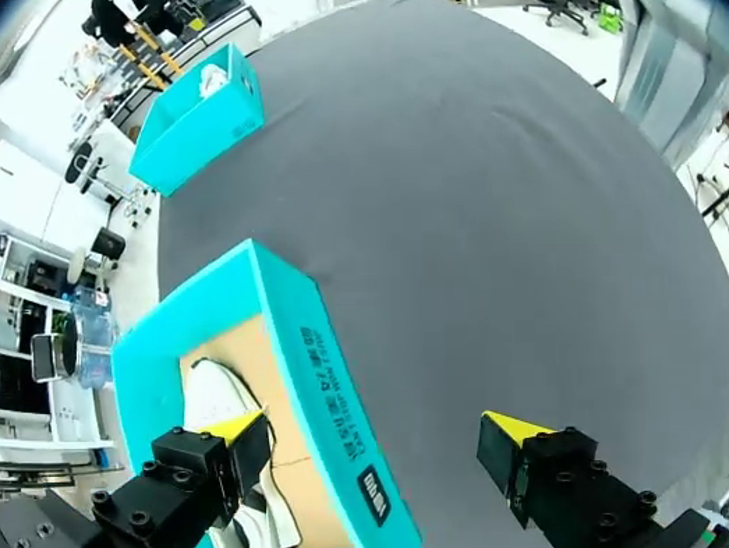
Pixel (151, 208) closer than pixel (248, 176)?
no
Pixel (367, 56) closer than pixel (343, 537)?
no
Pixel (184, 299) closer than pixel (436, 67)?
yes
